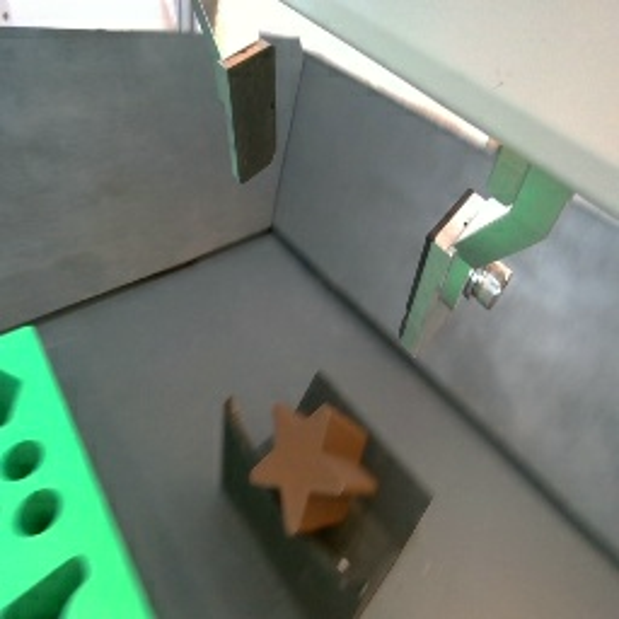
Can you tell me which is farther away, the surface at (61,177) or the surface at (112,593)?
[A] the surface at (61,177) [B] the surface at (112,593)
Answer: [A] the surface at (61,177)
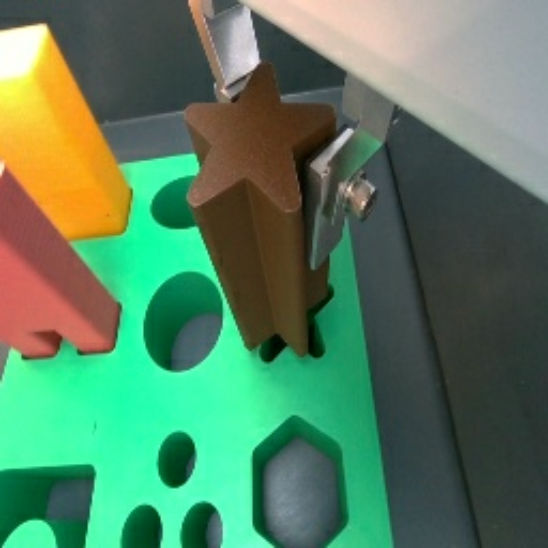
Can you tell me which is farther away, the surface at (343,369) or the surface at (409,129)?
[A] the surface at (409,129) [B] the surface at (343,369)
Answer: [A] the surface at (409,129)
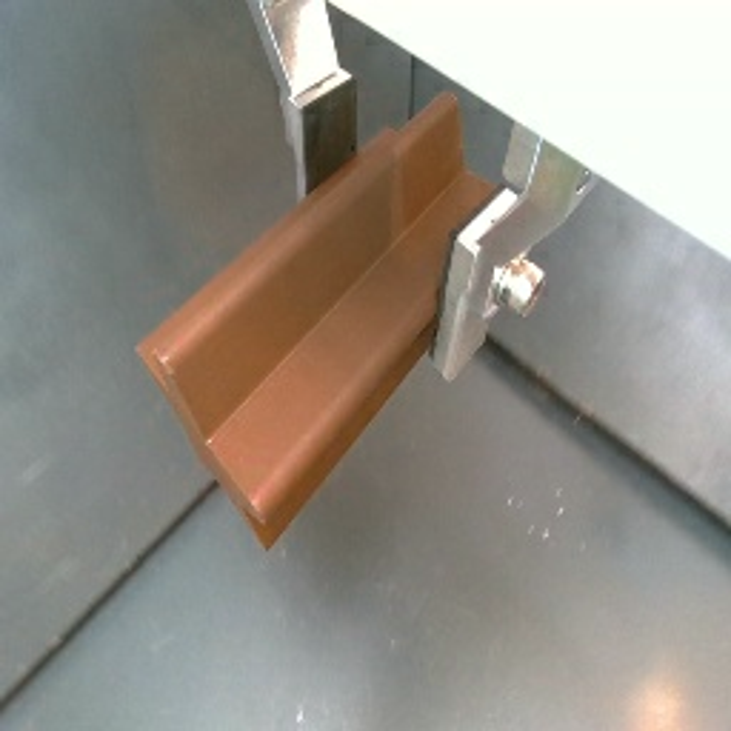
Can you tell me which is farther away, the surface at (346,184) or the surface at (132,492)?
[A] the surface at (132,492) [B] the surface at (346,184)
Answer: [A] the surface at (132,492)
